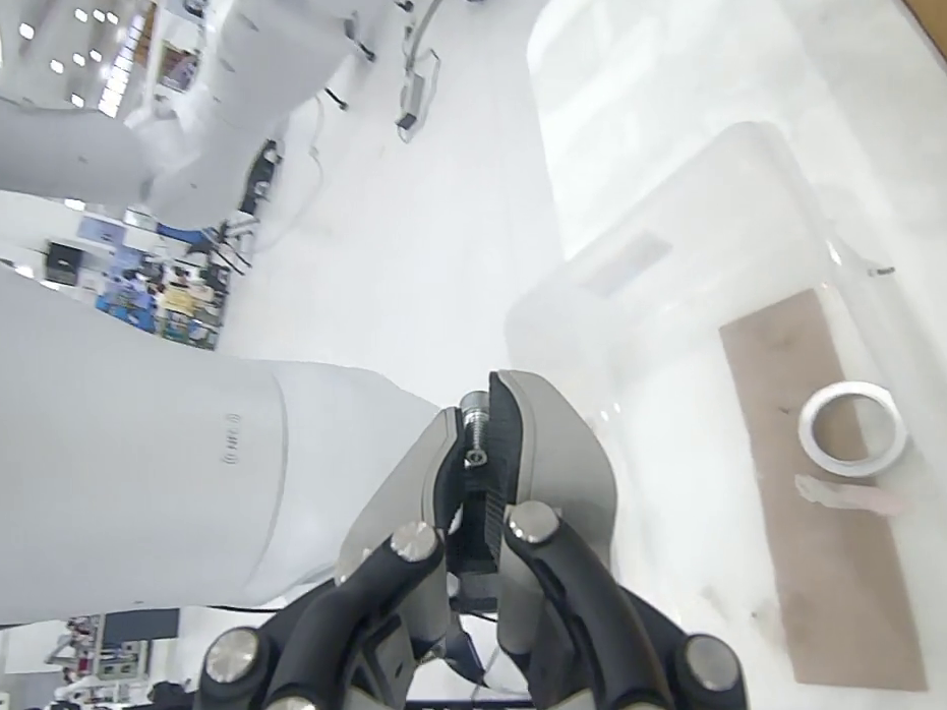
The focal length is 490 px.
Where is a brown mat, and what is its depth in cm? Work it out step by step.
Location: (841, 603)
Opposite edges: (771, 305), (863, 688)
Size in pixels = sqrt((863 - 771)**2 + (688 - 305)**2) = 394 px
Physical size ~ 21.5 cm
Depth = focal length * physical size / size in pixels = 490 * 21.5 / 394 = 26.7 cm
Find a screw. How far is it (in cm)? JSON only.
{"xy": [476, 415], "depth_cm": 12.6}
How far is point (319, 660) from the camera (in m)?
0.067
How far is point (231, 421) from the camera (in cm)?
36.0
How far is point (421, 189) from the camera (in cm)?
221.3
